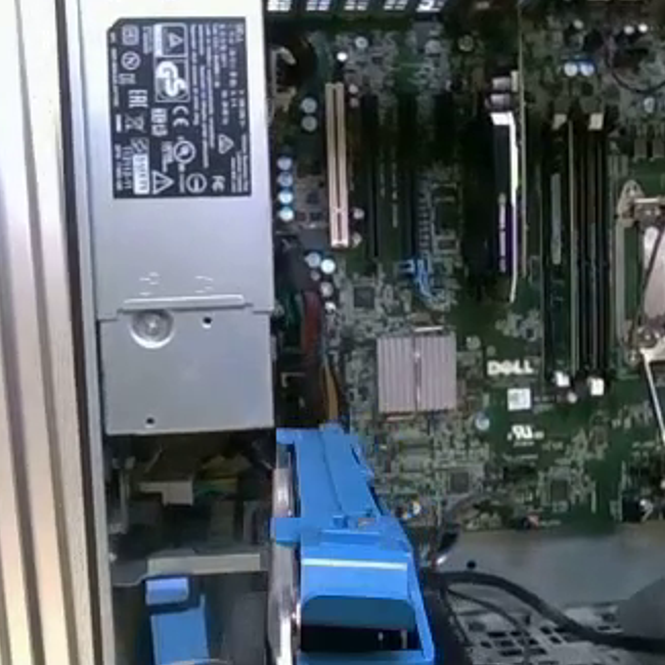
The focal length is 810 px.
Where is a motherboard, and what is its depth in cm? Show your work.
Position in the image: (555, 244)
Endpoints: (545, 8), (562, 523)
Size in the image = √((562 - 545)² + (523 - 8)²) = 515 px
True size ≈ 28.9 cm
Distance from the camera = focal length × true size / size in the image = 810 × 28.9 / 515 = 45.5 cm
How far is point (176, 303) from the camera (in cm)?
29.6
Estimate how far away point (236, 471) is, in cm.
40.2
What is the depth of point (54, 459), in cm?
46.9
